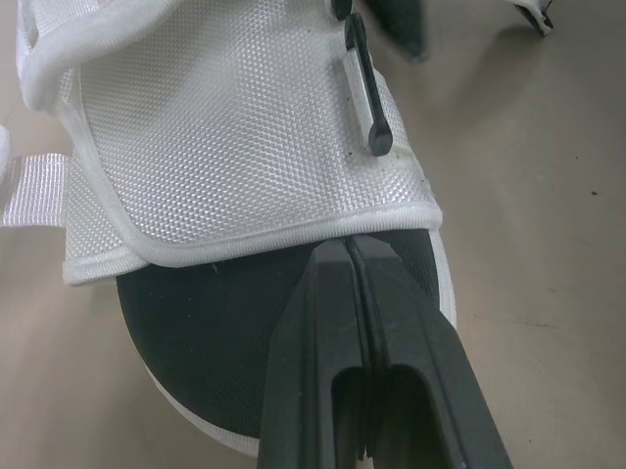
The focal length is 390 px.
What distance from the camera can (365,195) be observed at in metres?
0.095

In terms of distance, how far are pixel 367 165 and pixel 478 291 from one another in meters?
0.044

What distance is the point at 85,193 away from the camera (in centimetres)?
12.6

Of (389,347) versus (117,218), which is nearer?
(389,347)

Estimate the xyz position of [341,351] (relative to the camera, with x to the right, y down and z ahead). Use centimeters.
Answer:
(0.4, 1.8, 5.9)

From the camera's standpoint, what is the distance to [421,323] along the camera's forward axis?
0.205 feet

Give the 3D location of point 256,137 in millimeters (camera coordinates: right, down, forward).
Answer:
(-15, -26, 104)

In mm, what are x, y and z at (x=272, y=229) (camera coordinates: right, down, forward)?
(-10, -1, 97)

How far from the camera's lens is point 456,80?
14.5 cm

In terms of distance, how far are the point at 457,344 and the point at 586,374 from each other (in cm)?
5.0

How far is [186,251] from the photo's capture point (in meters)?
0.102

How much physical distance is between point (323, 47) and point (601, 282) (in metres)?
0.095

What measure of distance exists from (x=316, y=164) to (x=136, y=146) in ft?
0.187

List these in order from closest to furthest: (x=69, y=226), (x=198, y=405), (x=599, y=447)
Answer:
(x=599, y=447) → (x=198, y=405) → (x=69, y=226)

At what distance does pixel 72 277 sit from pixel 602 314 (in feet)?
0.484

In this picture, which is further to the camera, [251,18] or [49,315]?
[49,315]

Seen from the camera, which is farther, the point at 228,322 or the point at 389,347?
the point at 228,322

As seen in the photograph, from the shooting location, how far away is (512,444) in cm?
8.4

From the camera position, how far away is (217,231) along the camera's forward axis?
0.330 ft

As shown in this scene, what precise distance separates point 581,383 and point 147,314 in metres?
0.113

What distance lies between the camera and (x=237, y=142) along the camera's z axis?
10.6 cm

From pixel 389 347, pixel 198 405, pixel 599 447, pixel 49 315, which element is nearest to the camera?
pixel 389 347

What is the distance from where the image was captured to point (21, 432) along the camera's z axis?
0.450 feet
